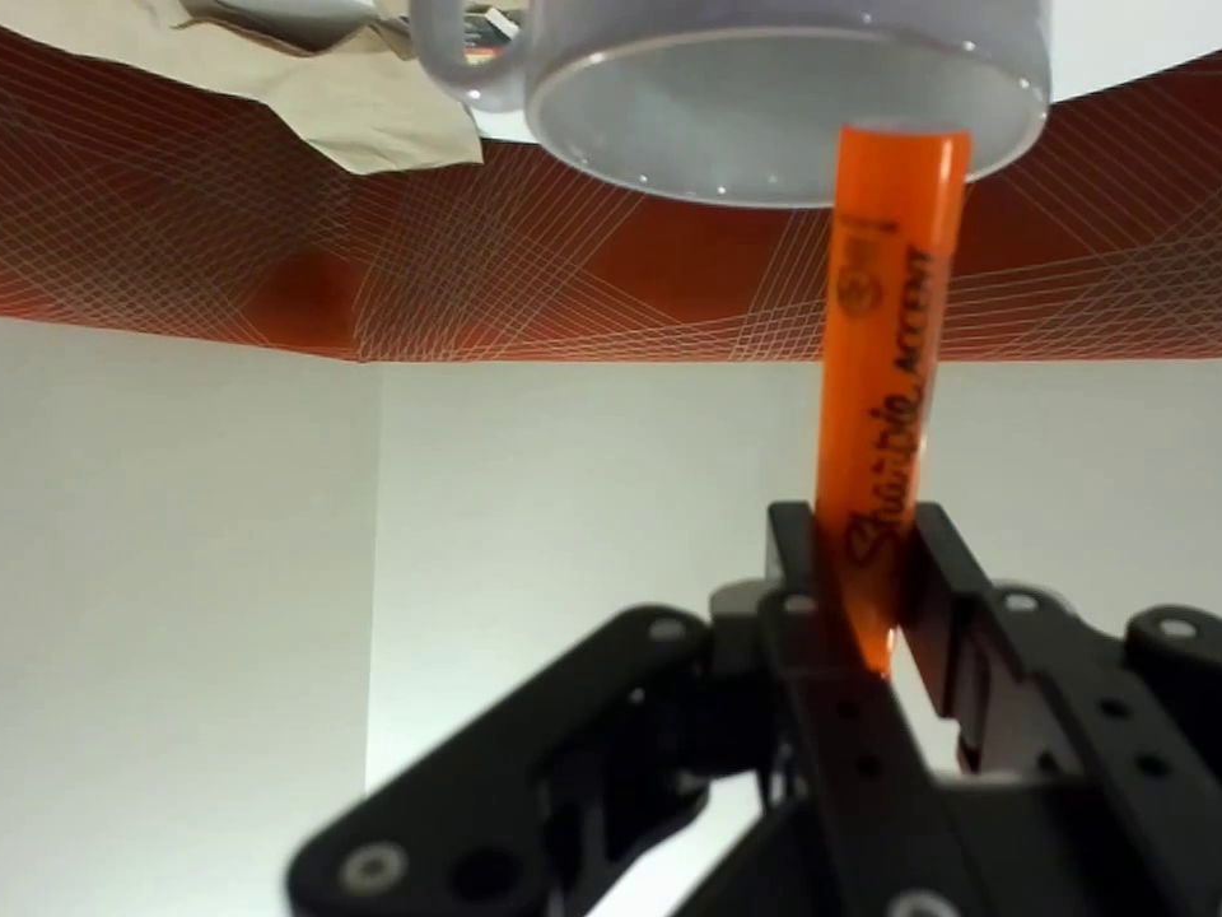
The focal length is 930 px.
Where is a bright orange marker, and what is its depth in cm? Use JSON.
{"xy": [899, 182], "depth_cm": 13.0}
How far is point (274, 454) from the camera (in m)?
1.548
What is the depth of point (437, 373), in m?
1.679
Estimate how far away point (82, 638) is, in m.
1.308
